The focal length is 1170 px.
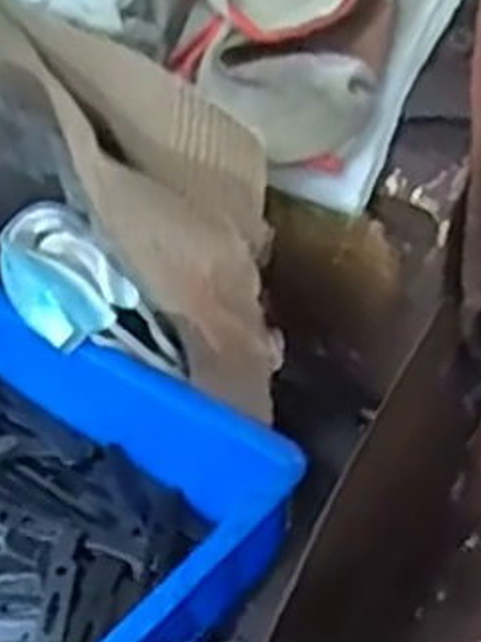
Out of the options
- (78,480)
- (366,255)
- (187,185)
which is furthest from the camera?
(78,480)

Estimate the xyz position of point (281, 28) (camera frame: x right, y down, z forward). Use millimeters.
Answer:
(18, -124, 527)

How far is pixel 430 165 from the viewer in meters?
0.547

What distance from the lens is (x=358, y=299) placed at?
61.0cm

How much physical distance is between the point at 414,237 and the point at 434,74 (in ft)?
0.238

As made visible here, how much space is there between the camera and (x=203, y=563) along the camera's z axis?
0.567 meters

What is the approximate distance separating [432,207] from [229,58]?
0.111 m

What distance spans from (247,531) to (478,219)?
7.38 inches

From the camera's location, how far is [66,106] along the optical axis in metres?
0.520

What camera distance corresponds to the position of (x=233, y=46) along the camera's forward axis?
53.7 centimetres

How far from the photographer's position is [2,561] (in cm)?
67.9

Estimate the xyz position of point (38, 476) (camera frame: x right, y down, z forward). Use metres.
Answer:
(-0.124, 0.095, 0.717)

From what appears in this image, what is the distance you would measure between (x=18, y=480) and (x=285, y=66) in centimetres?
31.6

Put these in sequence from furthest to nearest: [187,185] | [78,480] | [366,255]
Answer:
[78,480] > [366,255] > [187,185]

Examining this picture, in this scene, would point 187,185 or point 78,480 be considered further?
point 78,480

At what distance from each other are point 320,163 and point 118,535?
0.882ft

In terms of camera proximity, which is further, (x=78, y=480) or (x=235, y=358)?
(x=78, y=480)

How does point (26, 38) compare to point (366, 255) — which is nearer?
point (26, 38)

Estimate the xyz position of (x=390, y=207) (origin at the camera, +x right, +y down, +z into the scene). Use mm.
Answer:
(69, -51, 552)

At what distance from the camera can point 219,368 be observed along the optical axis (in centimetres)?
55.8

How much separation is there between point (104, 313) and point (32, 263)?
0.155 feet

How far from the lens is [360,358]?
24.43 inches

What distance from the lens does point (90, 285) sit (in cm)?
65.3
